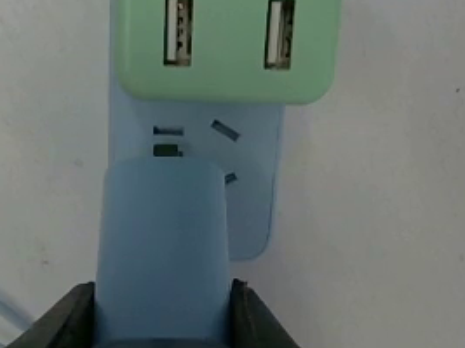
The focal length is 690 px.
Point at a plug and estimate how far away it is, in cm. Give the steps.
Pixel: (211, 26)
Opposite edges: (116, 26), (339, 32)
Span in pixels = √((339 - 116)² + (32 - 26)²) = 223 px
Physical span ≈ 3.9 cm
Depth = focal length · physical span / span in pixels = 690 · 3.9 / 223 = 12.1 cm
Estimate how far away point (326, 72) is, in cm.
12.2
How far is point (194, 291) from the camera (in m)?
0.135
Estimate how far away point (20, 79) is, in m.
0.189
